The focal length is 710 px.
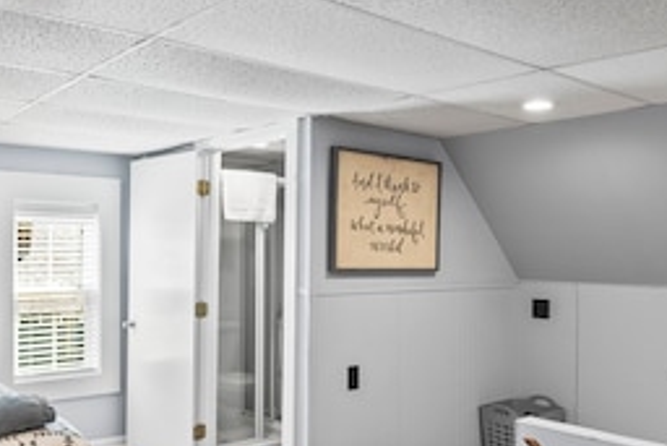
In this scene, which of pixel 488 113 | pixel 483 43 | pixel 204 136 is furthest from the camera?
pixel 204 136

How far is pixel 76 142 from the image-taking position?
4543 millimetres

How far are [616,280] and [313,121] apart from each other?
6.65 feet

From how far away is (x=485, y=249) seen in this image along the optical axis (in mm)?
4557

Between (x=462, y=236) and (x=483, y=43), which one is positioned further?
(x=462, y=236)

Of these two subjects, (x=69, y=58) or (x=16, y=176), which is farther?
(x=16, y=176)

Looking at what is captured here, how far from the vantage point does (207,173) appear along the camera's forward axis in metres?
4.53

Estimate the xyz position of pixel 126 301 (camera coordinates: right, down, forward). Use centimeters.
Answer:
(-151, 57, 511)

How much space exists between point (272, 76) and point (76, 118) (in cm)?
143

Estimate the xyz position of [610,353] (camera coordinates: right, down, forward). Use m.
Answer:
(1.62, 0.77, 4.25)

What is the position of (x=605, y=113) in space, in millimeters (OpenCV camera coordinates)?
(1317, -529, 3535)

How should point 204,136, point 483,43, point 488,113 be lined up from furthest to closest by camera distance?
point 204,136, point 488,113, point 483,43

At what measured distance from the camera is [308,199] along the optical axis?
12.1ft

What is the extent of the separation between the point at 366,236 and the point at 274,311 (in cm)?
179

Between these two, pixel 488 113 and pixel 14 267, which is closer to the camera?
pixel 488 113

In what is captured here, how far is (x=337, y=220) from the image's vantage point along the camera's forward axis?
3.75 m

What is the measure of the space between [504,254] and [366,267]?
121cm

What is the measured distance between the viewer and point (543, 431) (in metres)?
2.58

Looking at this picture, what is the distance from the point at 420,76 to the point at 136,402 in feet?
10.7

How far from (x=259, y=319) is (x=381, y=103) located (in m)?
2.51

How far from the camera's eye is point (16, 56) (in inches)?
96.6

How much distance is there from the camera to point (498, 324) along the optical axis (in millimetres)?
4647

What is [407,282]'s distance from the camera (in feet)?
13.4
